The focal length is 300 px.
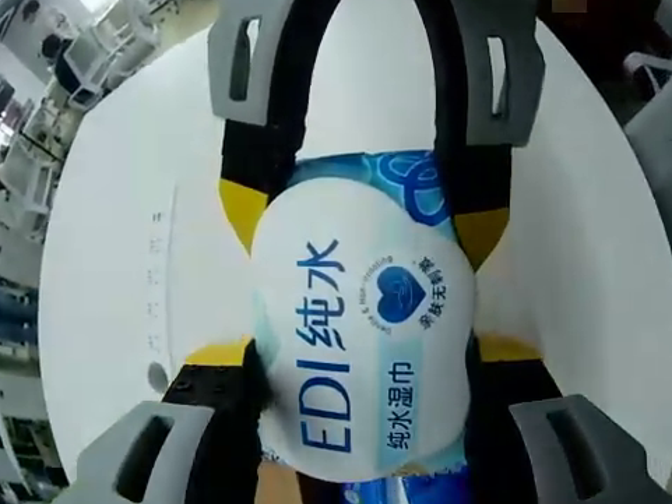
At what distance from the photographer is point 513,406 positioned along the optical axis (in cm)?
5.9

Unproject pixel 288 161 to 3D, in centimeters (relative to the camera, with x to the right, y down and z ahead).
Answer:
(-1.6, -3.0, 9.6)

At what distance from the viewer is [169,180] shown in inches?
14.33

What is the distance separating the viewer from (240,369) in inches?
3.31

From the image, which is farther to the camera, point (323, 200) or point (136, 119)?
point (136, 119)

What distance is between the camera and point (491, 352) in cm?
8.6

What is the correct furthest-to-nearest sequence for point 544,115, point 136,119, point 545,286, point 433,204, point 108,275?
point 136,119 → point 108,275 → point 544,115 → point 545,286 → point 433,204

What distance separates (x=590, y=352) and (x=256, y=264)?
272mm

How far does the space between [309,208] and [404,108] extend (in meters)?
0.246

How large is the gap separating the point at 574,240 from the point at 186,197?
43.5 cm

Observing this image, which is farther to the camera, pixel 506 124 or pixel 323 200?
pixel 323 200

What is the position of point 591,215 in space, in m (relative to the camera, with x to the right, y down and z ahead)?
(0.239, -0.024, 0.200)

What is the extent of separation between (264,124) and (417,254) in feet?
0.202

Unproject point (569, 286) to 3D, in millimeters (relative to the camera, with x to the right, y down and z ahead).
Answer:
(199, 38, 197)

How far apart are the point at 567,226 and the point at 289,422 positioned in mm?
264

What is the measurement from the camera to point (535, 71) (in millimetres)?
57

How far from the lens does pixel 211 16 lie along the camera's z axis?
2.025m

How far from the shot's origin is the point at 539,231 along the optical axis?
216 mm

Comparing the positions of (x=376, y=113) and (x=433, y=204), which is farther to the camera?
(x=376, y=113)

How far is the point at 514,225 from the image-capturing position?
0.737 ft

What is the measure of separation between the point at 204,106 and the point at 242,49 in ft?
1.286

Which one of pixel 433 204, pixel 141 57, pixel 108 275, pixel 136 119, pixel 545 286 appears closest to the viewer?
pixel 433 204

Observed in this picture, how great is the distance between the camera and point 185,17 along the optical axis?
2.267 meters
